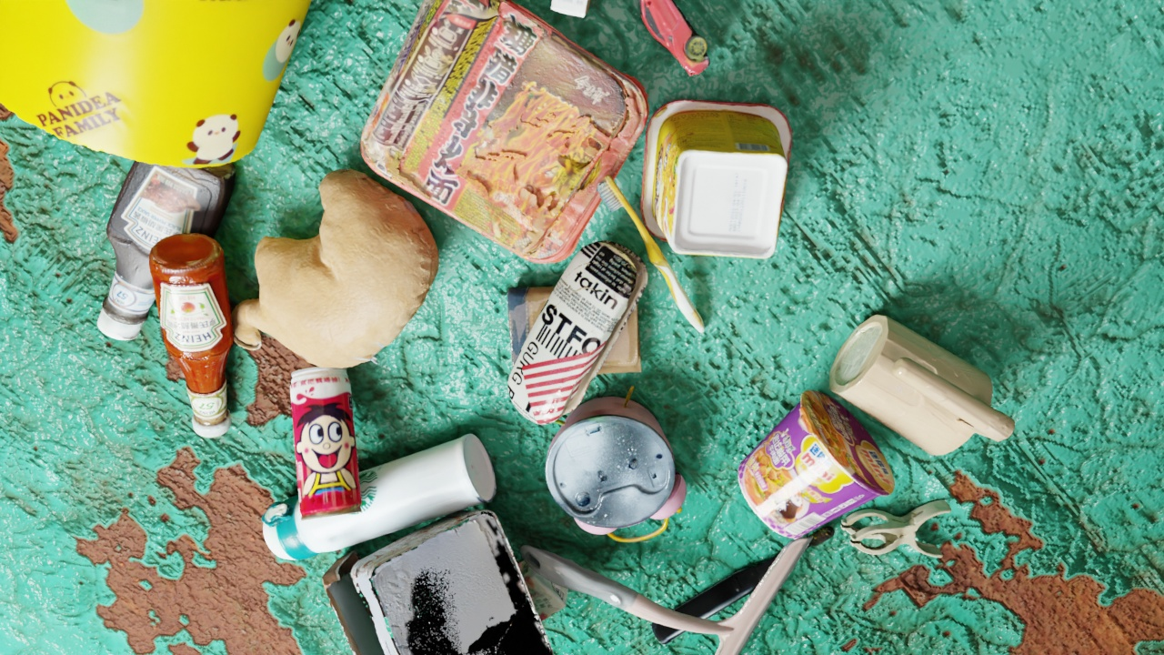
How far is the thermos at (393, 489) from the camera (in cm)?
80.0
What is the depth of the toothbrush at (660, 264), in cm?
68.3
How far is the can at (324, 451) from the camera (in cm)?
75.4
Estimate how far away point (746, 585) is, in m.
0.822
